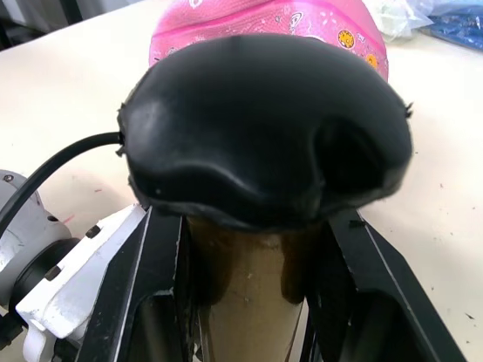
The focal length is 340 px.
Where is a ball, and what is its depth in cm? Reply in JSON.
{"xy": [278, 12], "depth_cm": 16.5}
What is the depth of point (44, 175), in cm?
14.8
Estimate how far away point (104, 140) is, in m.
0.167
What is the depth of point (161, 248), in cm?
6.4
